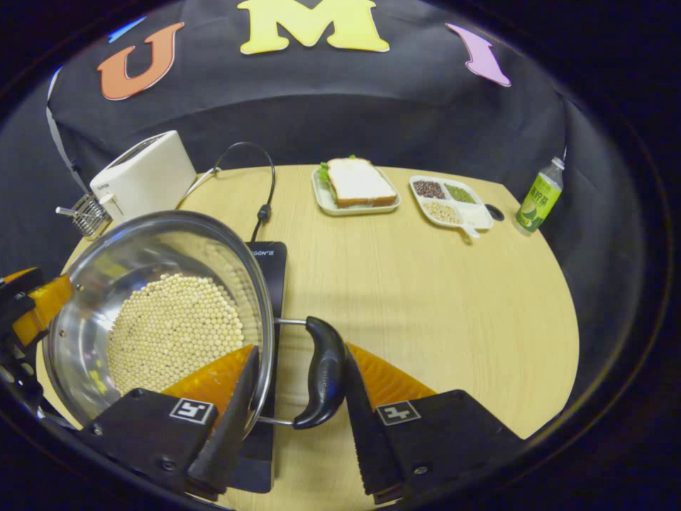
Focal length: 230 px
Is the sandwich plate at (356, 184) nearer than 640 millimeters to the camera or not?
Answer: Yes.
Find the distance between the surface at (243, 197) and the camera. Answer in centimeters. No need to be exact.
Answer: 41 centimeters.
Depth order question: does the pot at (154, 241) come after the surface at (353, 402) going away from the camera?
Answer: Yes.
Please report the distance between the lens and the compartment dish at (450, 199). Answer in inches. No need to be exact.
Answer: 16 inches.
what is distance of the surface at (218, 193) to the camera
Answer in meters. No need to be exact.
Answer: 0.42 meters.
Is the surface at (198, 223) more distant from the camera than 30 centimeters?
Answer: No.
